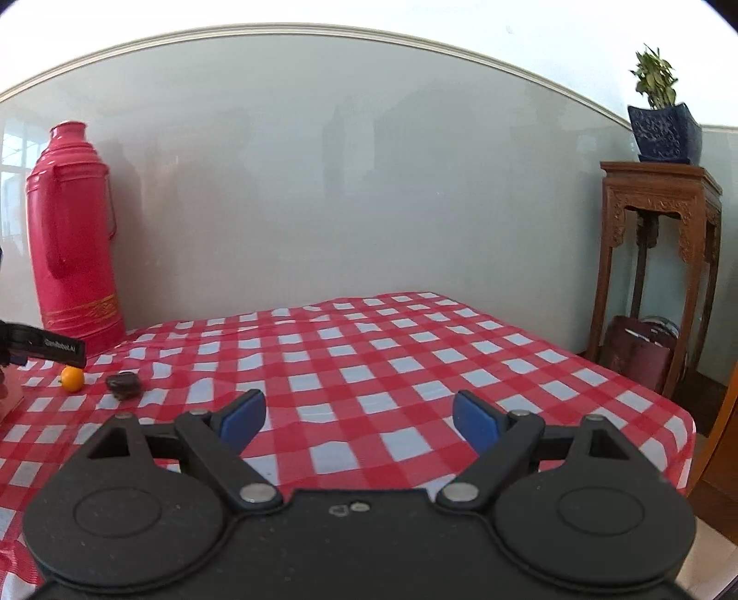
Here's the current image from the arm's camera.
How much distance lies between the spot at pixel [352, 151] and the spot at pixel [354, 92], point to point? Measure in centimetres. 12.2
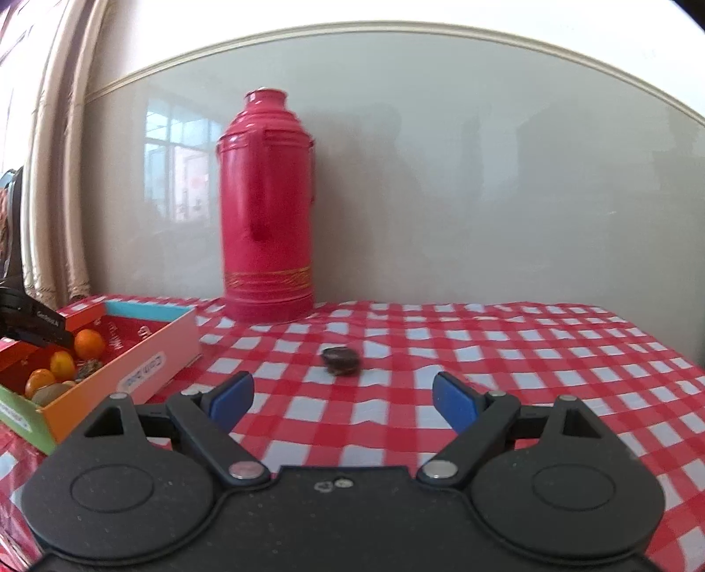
How much distance lies between the spot at pixel [409, 395] and the spot at pixel [557, 139], point to point? Measure in centimetres. 55.8
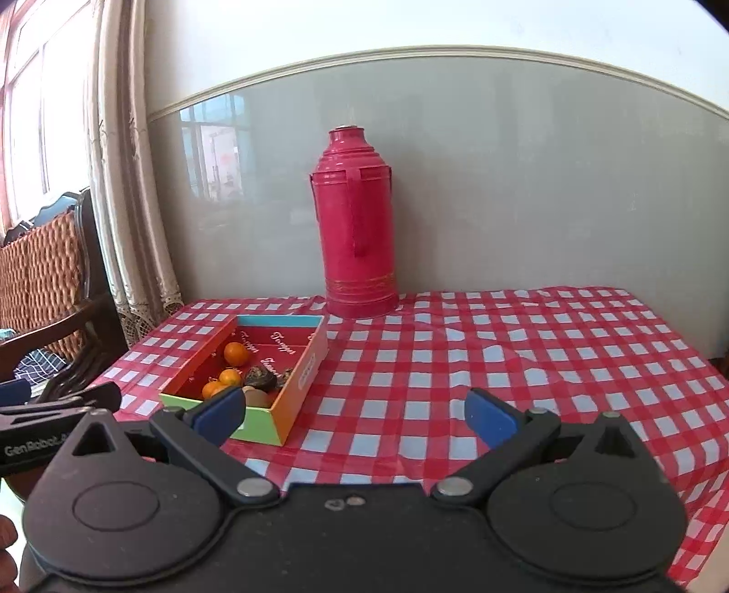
How much distance lies between the spot at pixel [430, 456] and the spot at pixel [520, 227], point to point? Measure in centimetres. 55.4
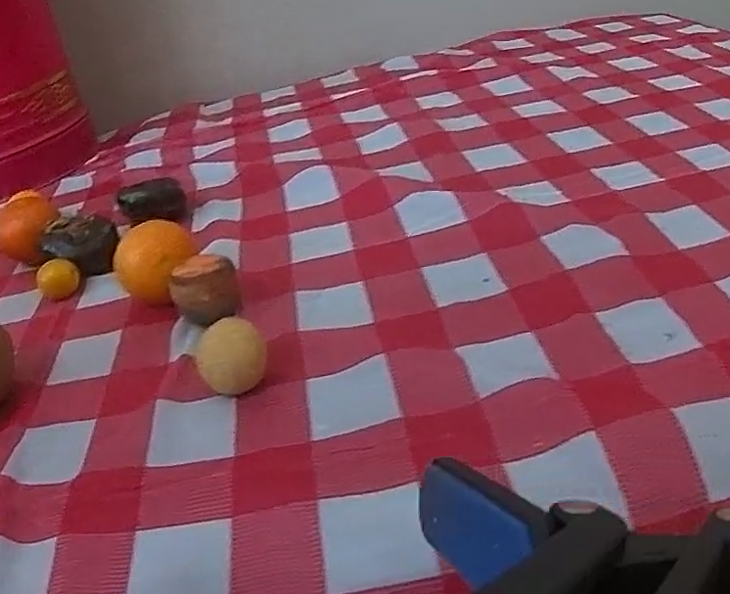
How much distance lies between the spot at pixel [573, 95] and the spot at pixel [513, 538], point to point? Measure in centimetres. 43.5
